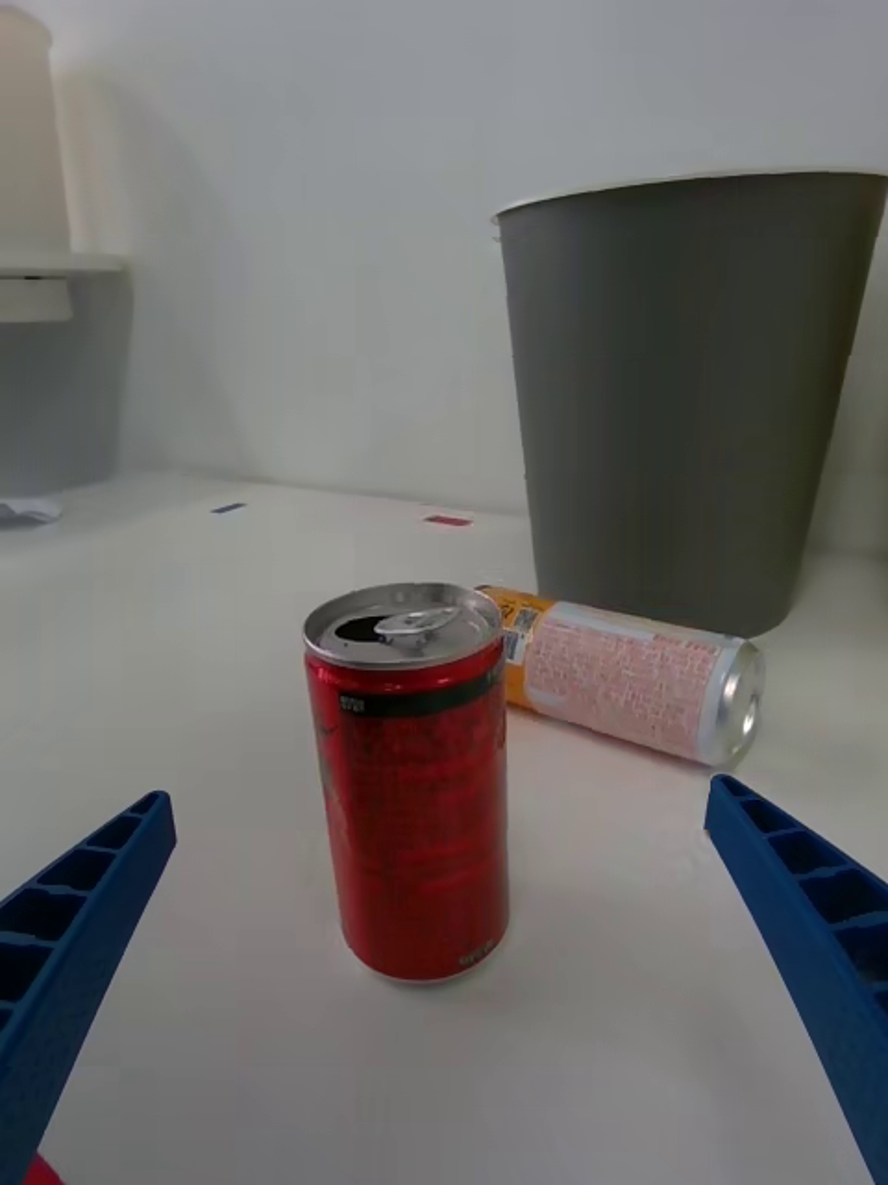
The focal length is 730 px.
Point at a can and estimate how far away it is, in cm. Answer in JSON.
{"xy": [407, 713], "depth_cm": 16.9}
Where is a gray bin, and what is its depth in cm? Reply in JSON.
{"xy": [679, 393], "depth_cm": 34.6}
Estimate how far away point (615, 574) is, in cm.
40.4
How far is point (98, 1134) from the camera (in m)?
0.17
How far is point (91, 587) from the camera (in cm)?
54.5
